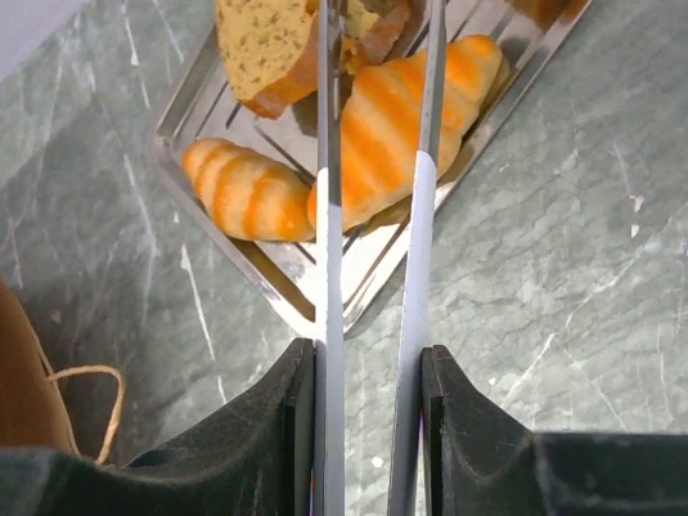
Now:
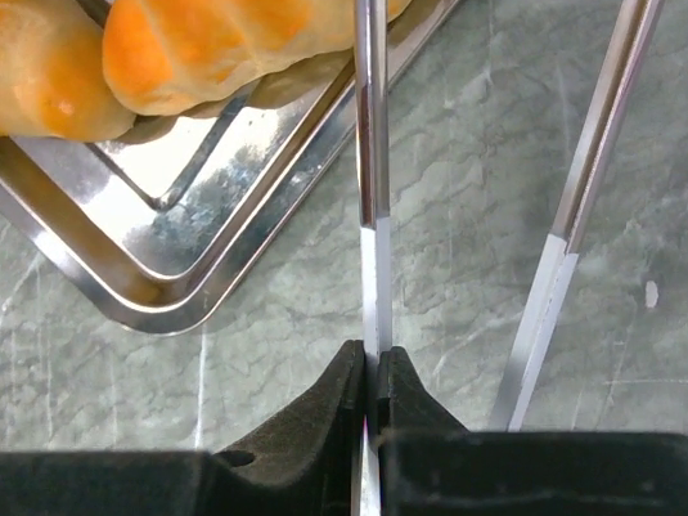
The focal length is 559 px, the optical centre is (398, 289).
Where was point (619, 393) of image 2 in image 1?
[683, 320]
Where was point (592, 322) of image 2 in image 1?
[658, 279]
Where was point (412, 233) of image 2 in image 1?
[543, 244]
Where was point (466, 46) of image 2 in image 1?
[562, 141]
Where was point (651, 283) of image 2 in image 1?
out of view
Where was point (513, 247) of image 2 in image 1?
[604, 243]
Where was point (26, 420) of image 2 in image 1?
hidden
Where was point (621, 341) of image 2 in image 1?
[678, 288]
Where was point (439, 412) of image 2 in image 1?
on the gripper
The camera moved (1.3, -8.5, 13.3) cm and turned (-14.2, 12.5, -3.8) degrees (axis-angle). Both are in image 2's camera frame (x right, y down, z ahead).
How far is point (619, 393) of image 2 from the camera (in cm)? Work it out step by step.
In image 1: (683, 320)
Lens distortion: small
Corrected for the turn = (683, 320) rotated by (14.2, -12.5, 3.8) degrees = (547, 197)
Disparity in y = 197 - 393 = -196 px
Pixels from centre = 197 - 289 = -92 px
Depth = (focal length × move down - pixels from centre × move ahead) / disparity = (559 × (-8.5) - (-92) × 13.3) / (-196) = (-4751.5 - (-1223.6)) / (-196) = -3527.9 / (-196) = 18.0 cm
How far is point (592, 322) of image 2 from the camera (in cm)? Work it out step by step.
In image 1: (658, 279)
Lens distortion: small
Corrected for the turn = (658, 279) rotated by (14.2, -12.5, 3.8) degrees = (531, 155)
Disparity in y = 155 - 322 = -167 px
Pixels from centre = 155 - 289 = -134 px
Depth = (focal length × move down - pixels from centre × move ahead) / disparity = (559 × (-8.5) - (-134) × 13.3) / (-167) = (-4751.5 - (-1782.2)) / (-167) = -2969.3 / (-167) = 17.8 cm
